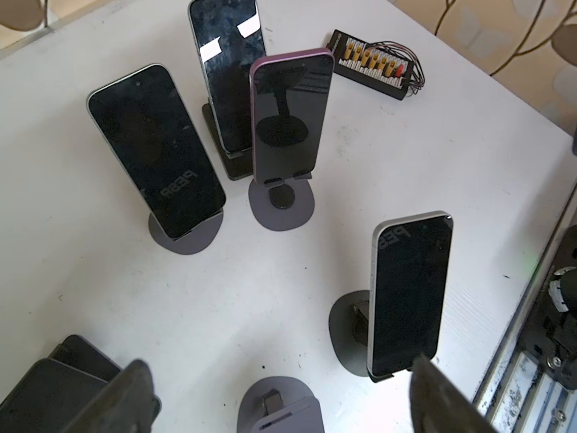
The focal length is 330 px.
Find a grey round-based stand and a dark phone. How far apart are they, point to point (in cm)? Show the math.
Grey round-based stand: at (282, 206), depth ≈ 41.9 cm
Dark phone: at (136, 108), depth ≈ 27.7 cm
Difference in the image plane ≈ 14.7 cm
Depth difference = 41.9 − 27.7 = 14.2 cm
Straight-line distance = √(difference in the image plane² + depth difference²) = √(14.7² + 14.2²) = 20.4 cm
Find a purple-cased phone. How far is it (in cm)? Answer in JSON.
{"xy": [289, 78], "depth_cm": 27.4}
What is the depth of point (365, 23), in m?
0.587
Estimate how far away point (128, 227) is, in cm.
38.7
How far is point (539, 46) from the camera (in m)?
0.560
